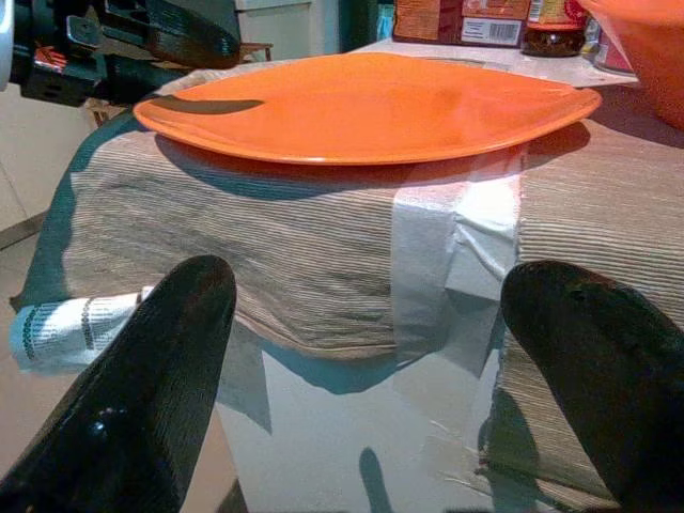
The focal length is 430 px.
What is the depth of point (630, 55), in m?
0.217
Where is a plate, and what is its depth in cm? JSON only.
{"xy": [364, 103], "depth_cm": 27.6}
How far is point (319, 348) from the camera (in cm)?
21.6
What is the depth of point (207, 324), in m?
0.082
